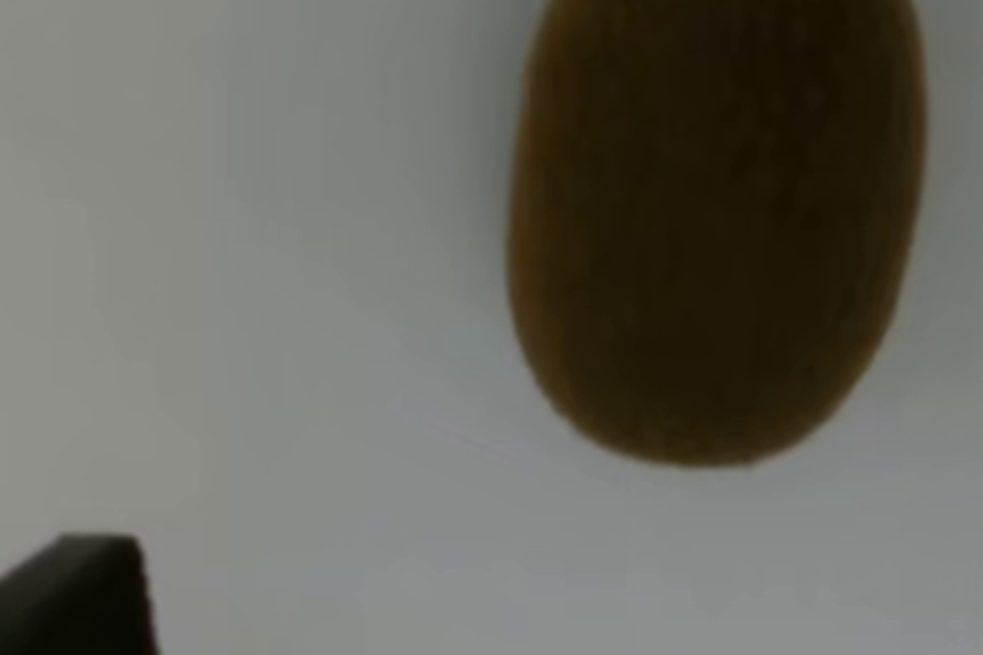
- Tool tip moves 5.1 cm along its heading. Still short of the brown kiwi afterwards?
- Yes
